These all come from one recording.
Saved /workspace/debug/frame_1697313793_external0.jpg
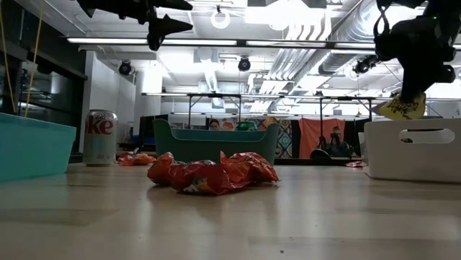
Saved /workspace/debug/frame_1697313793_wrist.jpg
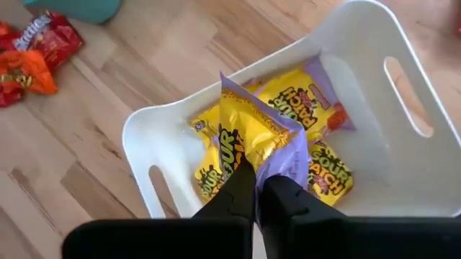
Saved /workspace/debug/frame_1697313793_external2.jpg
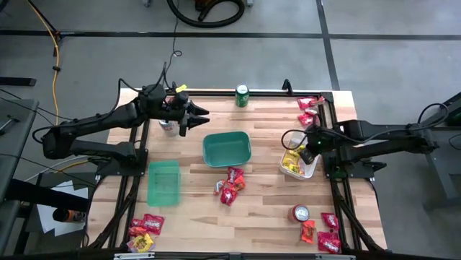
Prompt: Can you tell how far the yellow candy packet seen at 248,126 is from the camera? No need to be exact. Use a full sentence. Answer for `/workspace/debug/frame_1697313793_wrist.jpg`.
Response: Looking through the camera, the yellow candy packet seen at 248,126 is about 0.10 metres away.

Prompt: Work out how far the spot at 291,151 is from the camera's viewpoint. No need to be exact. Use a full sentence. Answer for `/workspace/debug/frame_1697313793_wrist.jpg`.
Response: In camera coordinates, the spot at 291,151 has a depth of 0.10 metres.

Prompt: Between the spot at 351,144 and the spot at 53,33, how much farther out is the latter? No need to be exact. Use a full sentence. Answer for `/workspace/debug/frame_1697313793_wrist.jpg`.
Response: With the spot at 351,144 set to zero depth, the spot at 53,33 sits at 0.07 metres.

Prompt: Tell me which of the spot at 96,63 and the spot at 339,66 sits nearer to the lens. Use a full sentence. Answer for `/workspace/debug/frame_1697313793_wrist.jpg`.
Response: Of the spot at 339,66 and the spot at 96,63, the one nearer the lens is the spot at 339,66.

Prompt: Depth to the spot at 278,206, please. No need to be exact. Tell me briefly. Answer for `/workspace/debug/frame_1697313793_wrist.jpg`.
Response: The depth at the spot at 278,206 is 0.07 metres.

